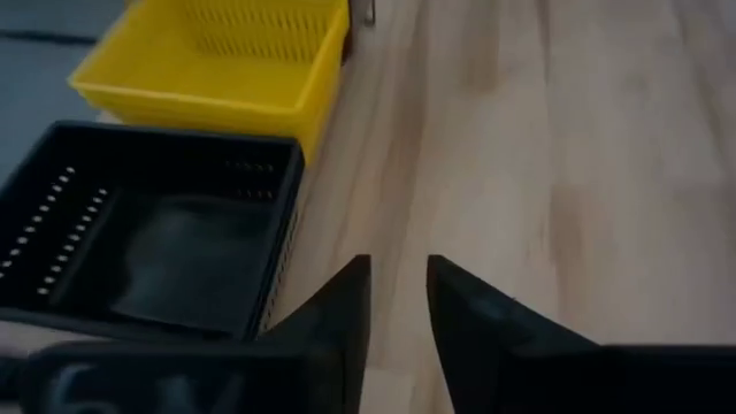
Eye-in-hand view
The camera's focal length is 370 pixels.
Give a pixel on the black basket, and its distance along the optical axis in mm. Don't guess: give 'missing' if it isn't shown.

(151, 240), 283 mm

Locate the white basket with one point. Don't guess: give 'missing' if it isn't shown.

missing

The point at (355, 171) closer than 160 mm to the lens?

no

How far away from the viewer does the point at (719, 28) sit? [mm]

381 mm

